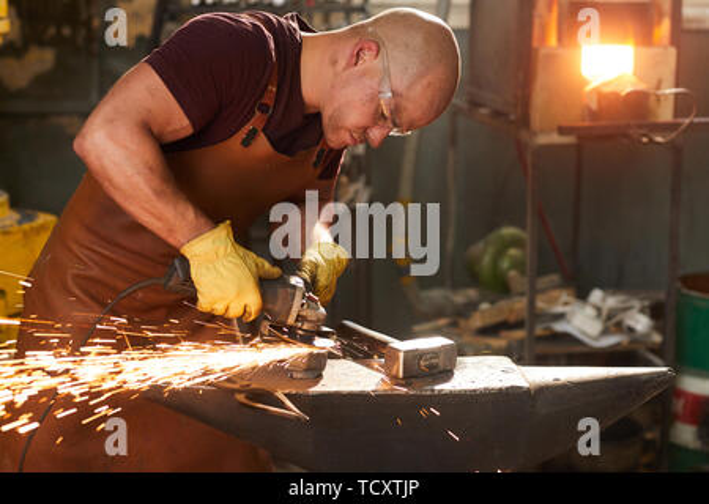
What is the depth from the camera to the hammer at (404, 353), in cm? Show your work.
Edges: (338, 335), (457, 356)
Actual size across the line of sight: about 27.7 cm
Size in pixels = sqrt((457 - 338)^2 + (356 - 335)^2) = 121 px
Focal length: about 910 px
Distance from the camera = focal length * actual size / size in pixels = 910 * 27.7 / 121 = 208.3 cm
